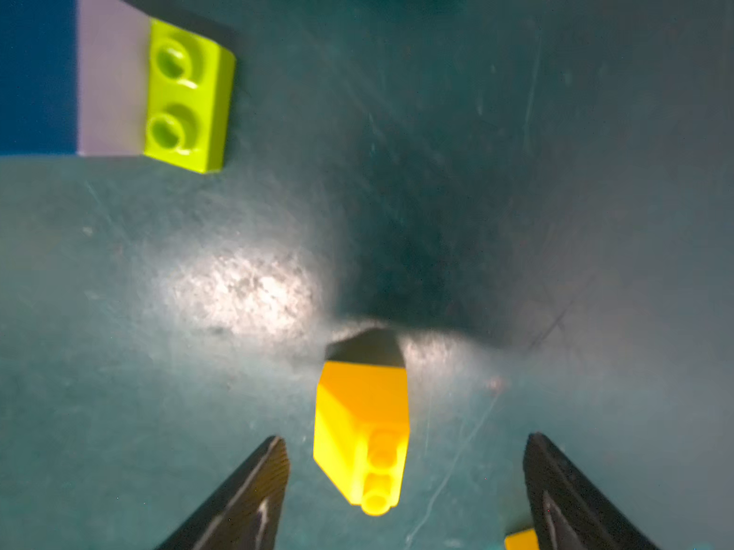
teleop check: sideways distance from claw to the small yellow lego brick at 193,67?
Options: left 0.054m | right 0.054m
left 0.054m
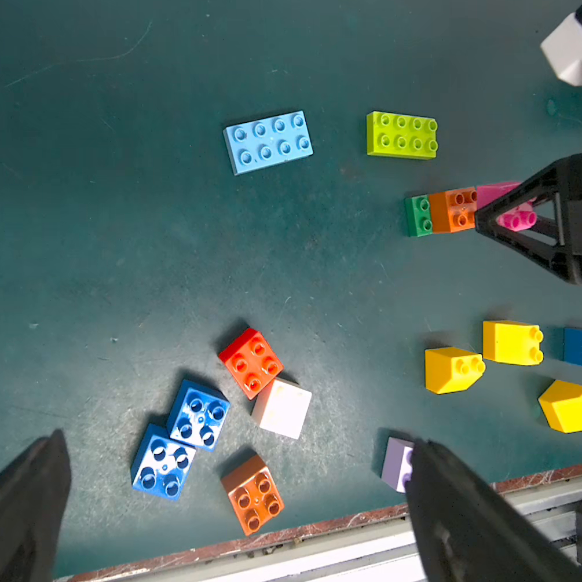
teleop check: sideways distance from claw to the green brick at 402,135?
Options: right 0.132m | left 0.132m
right 0.132m
